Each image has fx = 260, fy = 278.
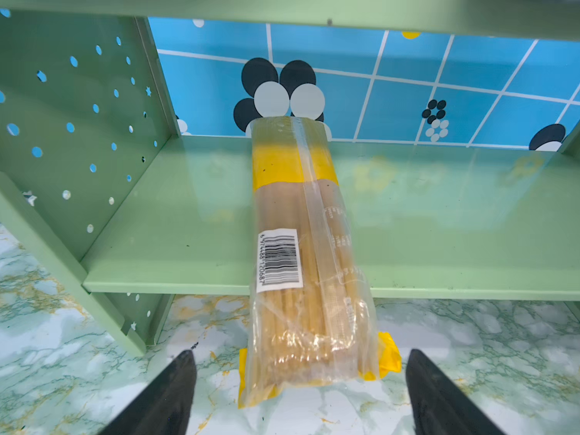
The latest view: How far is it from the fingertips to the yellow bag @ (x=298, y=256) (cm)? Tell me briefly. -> About 6.0cm.
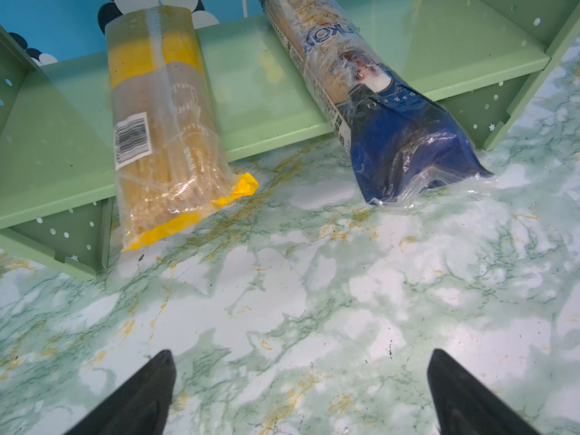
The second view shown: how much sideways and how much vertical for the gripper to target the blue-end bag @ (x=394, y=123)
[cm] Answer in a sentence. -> The move is 5.5cm right and 6.4cm up.
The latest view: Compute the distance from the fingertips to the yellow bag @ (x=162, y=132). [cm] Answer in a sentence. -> The gap is 14.8cm.
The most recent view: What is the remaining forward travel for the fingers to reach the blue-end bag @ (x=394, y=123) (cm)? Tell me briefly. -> 9.2cm forward.
